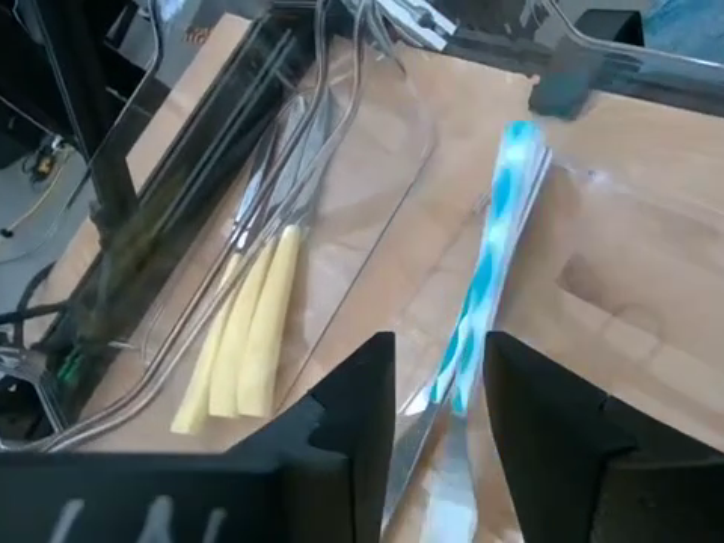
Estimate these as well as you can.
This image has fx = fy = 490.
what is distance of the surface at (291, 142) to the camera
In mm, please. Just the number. 328
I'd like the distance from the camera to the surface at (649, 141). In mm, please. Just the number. 190
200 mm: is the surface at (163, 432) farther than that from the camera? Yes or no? Yes.
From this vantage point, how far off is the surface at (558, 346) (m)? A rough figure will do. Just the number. 0.18
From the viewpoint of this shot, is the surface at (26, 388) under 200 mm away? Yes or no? No.
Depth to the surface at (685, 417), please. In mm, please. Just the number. 150
